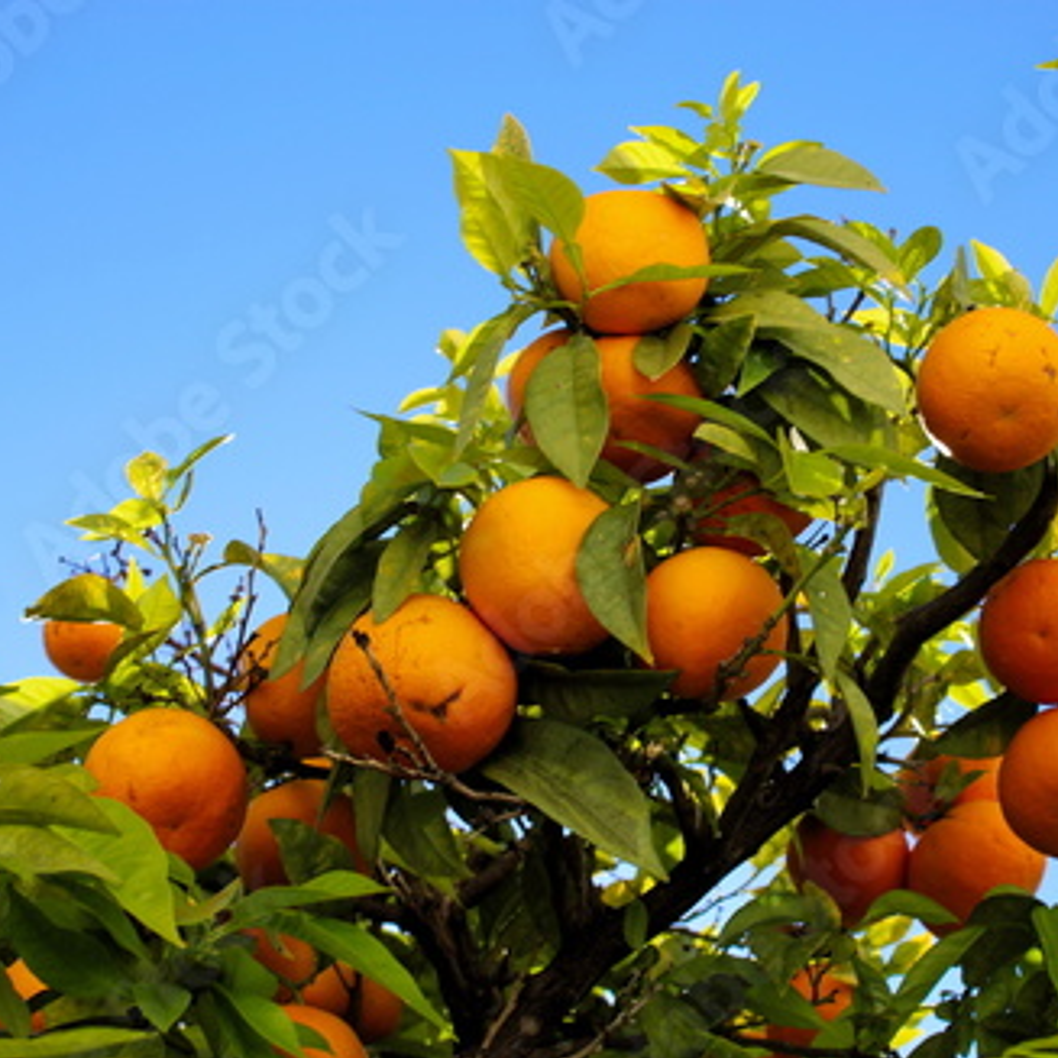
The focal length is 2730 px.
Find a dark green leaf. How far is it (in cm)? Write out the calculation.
Pixel: (577, 787)
Endpoints: (509, 736), (664, 868)
Span in the image = √((664 - 509)² + (868 - 736)²) = 204 px
True span ≈ 8.2 cm
Depth = focal length · true span / span in the image = 2730 · 8.2 / 204 = 109.7 cm
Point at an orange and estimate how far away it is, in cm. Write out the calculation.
Pixel: (626, 402)
Endpoints: (525, 347), (690, 441)
Span in the image = √((690 - 525)² + (441 - 347)²) = 190 px
True span ≈ 7.9 cm
Depth = focal length · true span / span in the image = 2730 · 7.9 / 190 = 113.5 cm
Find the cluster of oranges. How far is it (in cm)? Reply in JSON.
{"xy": [1033, 774], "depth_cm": 119.3}
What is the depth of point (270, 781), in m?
1.278
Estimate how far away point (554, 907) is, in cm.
124.0
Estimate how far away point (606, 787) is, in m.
1.087
